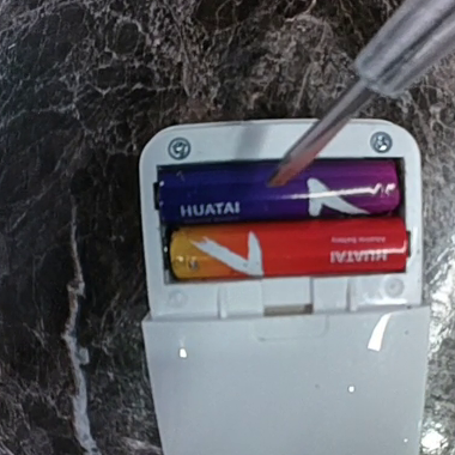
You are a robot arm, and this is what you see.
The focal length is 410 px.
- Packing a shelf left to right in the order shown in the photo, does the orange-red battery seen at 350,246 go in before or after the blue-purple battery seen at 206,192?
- after
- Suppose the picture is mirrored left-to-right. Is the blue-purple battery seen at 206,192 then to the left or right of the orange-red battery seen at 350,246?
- right
